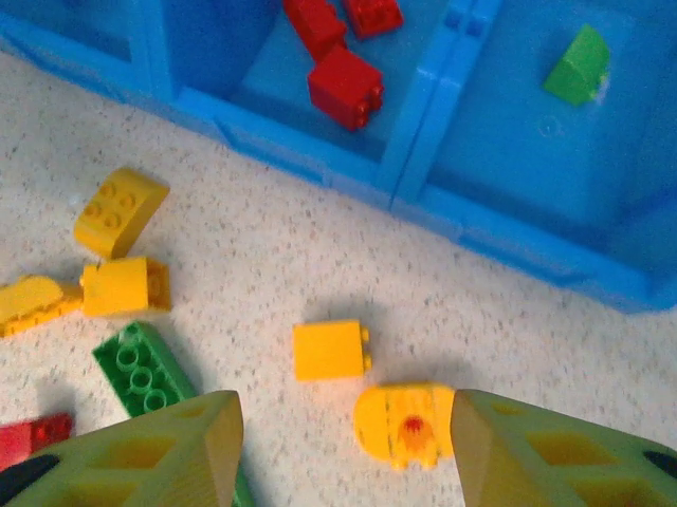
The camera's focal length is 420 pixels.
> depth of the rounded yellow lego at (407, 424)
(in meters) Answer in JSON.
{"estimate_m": 0.221}
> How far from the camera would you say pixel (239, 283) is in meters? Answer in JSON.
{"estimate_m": 0.273}
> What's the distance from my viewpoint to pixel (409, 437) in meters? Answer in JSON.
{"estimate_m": 0.220}
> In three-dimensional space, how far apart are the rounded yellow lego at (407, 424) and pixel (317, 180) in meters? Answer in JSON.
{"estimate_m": 0.150}
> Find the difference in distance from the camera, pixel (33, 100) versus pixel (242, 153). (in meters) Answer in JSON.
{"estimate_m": 0.043}
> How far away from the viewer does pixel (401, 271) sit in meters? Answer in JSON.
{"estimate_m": 0.272}
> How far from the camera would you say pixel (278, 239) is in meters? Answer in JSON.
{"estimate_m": 0.279}
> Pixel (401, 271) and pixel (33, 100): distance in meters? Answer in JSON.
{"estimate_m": 0.302}
